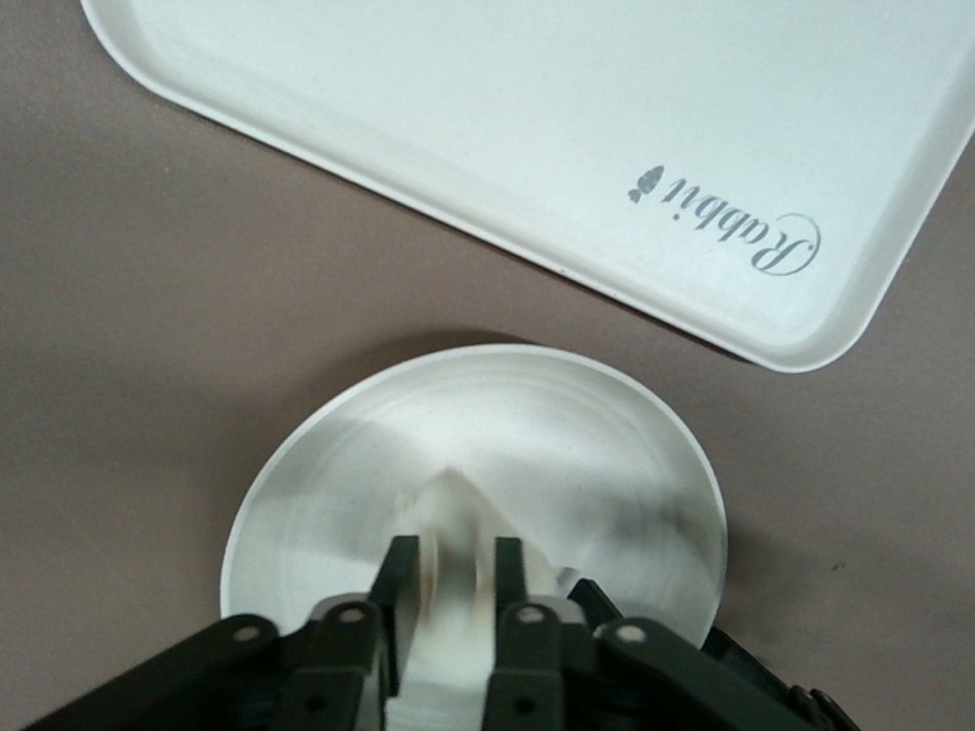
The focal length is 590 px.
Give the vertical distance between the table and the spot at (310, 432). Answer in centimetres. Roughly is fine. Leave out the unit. 2
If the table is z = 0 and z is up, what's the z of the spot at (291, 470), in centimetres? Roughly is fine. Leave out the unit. 2
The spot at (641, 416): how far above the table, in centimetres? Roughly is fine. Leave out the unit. 2
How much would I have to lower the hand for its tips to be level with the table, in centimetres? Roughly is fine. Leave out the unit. 8
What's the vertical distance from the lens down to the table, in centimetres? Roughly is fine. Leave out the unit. 22
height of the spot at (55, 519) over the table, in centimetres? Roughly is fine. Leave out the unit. 0
